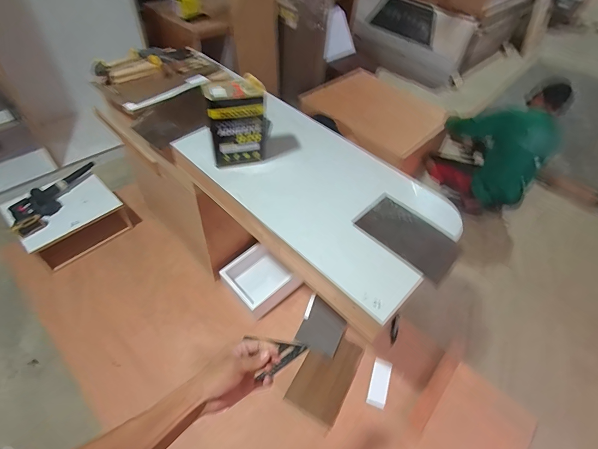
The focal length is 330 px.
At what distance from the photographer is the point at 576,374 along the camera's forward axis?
68.60 inches

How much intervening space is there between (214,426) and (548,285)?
210.5cm

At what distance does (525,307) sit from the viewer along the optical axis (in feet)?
6.705

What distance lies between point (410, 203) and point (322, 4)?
2023 millimetres

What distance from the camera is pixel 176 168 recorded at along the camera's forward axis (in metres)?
1.245

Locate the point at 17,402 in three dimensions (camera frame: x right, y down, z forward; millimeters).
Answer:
(-1286, 816, 1491)

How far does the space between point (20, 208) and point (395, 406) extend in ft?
6.558

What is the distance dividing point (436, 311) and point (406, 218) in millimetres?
1049

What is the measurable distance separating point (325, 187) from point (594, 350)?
6.046 feet

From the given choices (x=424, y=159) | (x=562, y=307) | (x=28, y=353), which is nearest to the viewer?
(x=28, y=353)

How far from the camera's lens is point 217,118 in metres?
0.922

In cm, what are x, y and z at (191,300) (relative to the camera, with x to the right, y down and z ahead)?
(-53.7, 38.0, 163.5)

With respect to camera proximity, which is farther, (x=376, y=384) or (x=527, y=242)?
(x=527, y=242)

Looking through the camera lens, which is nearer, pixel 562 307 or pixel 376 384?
pixel 376 384

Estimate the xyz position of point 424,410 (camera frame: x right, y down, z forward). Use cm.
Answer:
(52.1, 77.2, 136.1)

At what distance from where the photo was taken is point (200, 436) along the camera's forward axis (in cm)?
124.5

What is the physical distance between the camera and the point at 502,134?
2187 millimetres

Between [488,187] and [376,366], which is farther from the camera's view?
[488,187]

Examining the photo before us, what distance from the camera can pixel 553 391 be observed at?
1664 millimetres

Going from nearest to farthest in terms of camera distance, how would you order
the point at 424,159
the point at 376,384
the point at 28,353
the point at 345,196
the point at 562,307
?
the point at 345,196
the point at 376,384
the point at 28,353
the point at 562,307
the point at 424,159

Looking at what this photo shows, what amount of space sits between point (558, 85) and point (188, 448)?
8.966 feet

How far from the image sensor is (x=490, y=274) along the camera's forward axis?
196.7 centimetres

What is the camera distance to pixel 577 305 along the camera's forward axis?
6.430 ft
